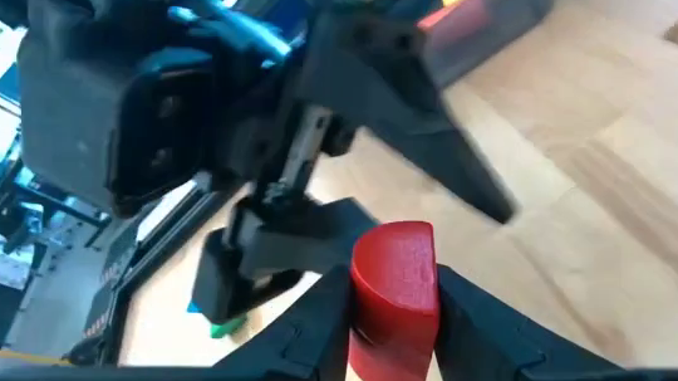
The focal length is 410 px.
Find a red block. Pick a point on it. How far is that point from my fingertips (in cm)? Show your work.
Where the fingertips would meet: pixel (393, 288), depth ~ 11.0 cm
Red block: pixel (393, 268), depth ~ 9.4 cm
Ahead = object depth - fingertip depth = 9.4 - 11.0 = -1.6 cm
Right of the fingertips ~ -0.1 cm
Down from the fingertips ~ -0.7 cm
Total distance = sqrt(ahead**2 + right**2 + down**2) = sqrt((-1.6)**2 + (-0.1)**2 + (-0.7)**2) = 1.7 cm
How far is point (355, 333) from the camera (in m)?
0.096
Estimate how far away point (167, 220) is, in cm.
61.0
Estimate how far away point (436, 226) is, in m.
0.290
